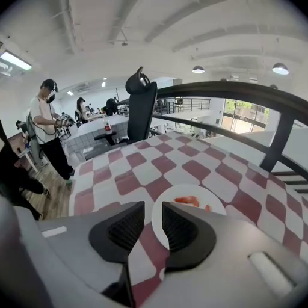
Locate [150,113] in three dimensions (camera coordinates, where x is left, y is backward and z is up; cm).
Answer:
(2.1, -54.2, 25.4)

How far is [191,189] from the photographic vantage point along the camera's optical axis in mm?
196

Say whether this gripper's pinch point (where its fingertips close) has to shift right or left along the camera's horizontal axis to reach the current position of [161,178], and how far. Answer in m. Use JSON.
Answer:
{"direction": "right", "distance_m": 0.027}

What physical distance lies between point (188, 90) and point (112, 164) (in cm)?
54.1

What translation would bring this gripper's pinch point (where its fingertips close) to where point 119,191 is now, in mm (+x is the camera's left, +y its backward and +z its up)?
(86, -125, -45)

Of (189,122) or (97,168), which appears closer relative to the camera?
(97,168)

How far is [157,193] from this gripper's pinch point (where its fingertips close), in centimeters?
12.1

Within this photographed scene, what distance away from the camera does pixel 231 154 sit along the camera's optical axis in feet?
1.009

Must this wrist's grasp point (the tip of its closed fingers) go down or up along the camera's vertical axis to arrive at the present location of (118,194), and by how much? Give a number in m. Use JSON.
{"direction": "down", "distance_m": 0.051}

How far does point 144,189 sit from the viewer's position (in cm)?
23.1

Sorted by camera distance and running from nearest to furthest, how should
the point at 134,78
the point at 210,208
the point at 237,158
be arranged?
1. the point at 210,208
2. the point at 237,158
3. the point at 134,78

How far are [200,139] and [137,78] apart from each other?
1.795 ft

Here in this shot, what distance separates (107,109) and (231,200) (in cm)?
253.5

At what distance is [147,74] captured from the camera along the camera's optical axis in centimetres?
353.3

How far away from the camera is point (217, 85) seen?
30.4 centimetres

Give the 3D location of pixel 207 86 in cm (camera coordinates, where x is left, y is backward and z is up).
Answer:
(-25.7, -34.2, 32.7)

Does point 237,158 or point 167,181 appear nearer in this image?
point 167,181

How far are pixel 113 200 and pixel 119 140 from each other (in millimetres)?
935

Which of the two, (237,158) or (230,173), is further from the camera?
(237,158)

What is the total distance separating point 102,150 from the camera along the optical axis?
1.456ft

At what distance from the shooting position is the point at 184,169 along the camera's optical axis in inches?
10.94

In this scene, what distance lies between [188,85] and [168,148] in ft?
1.272

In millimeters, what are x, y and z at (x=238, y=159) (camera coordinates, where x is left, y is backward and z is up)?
(-323, -273, -20)

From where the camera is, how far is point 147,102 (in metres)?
0.547

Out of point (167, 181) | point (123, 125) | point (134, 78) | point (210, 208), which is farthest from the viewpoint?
point (123, 125)

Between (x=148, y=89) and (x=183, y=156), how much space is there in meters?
0.481

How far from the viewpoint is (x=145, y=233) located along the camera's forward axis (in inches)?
5.51
